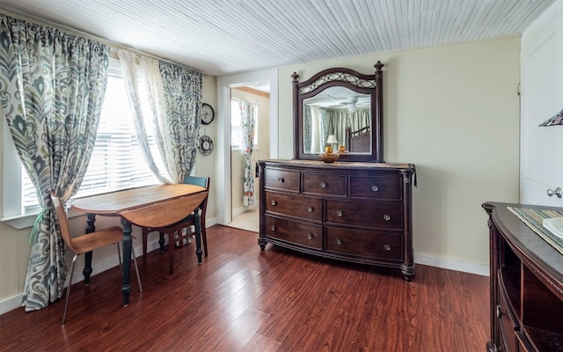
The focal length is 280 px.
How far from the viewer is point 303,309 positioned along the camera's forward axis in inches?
84.0

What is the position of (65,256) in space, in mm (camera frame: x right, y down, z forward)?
(-1868, 696, 2459)

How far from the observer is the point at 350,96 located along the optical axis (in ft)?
10.3

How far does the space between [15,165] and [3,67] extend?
698mm

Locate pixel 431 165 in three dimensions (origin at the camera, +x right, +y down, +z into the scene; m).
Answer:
(1.50, -0.11, 2.84)

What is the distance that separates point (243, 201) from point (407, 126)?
124 inches

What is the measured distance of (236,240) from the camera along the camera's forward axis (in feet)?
12.0

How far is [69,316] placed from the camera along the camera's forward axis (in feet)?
6.74

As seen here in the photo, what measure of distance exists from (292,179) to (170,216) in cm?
126

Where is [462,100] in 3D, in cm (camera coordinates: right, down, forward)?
(170, -71, 267)

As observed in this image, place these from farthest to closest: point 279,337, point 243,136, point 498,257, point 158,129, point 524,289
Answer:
point 243,136 → point 158,129 → point 279,337 → point 498,257 → point 524,289

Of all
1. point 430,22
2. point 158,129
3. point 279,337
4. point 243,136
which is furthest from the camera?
point 243,136

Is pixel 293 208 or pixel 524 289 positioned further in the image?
pixel 293 208

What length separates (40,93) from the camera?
219 cm

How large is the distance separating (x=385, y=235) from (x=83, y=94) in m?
2.96

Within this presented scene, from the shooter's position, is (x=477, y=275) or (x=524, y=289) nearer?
(x=524, y=289)

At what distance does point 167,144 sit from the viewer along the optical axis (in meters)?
3.34

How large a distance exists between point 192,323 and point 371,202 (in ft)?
5.83

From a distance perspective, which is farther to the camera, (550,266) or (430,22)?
(430,22)

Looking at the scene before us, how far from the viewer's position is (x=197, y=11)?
2078 millimetres

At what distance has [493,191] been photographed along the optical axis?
262 centimetres

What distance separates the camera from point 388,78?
2.97 metres

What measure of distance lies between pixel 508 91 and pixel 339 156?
1.59m
